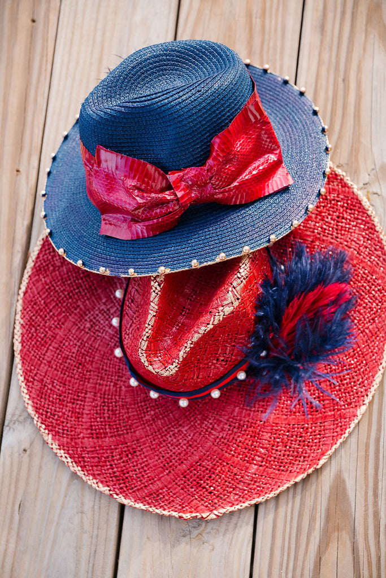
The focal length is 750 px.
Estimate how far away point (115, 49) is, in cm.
113.9
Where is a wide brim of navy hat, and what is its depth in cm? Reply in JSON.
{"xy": [200, 218], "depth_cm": 89.5}
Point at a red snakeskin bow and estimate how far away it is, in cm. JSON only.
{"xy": [174, 191], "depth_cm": 86.4}
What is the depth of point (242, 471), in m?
0.96
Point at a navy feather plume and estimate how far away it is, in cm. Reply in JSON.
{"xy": [299, 325], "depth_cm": 91.7}
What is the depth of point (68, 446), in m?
1.00
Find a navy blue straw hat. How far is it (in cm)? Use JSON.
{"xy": [181, 138], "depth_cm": 84.8}
